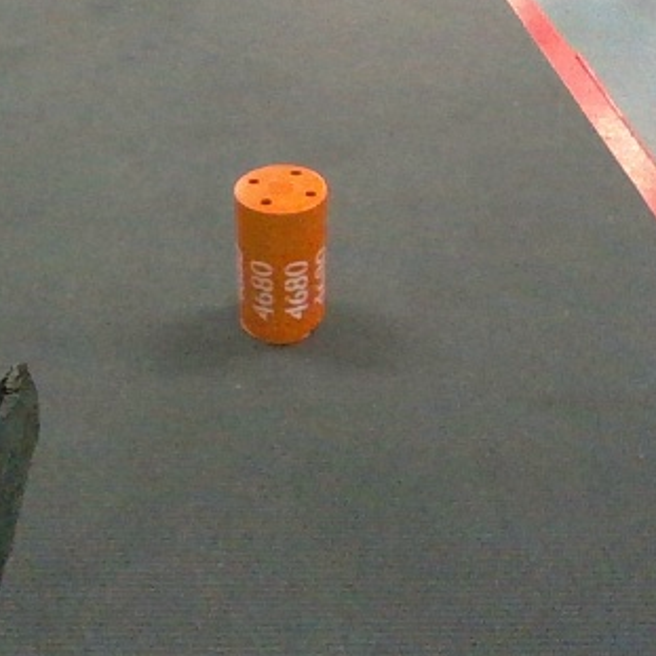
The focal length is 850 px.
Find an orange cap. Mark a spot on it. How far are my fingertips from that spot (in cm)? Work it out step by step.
Where the fingertips would meet: at (372, 397), depth: about 10.1 cm
Orange cap: at (281, 199), depth: about 39.4 cm
Forward = object depth - fingertip depth = 39.4 - 10.1 = 29.3 cm
Right of the fingertips: about -1.6 cm
Down from the fingertips: about -2.6 cm
Total distance = sqrt(forward^2 + right^2 + down^2) = sqrt(29.3^2 + (-1.6)^2 + (-2.6)^2) = 29.5 cm
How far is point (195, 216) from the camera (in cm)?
53.0
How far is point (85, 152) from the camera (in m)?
0.608
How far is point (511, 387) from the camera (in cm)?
40.0
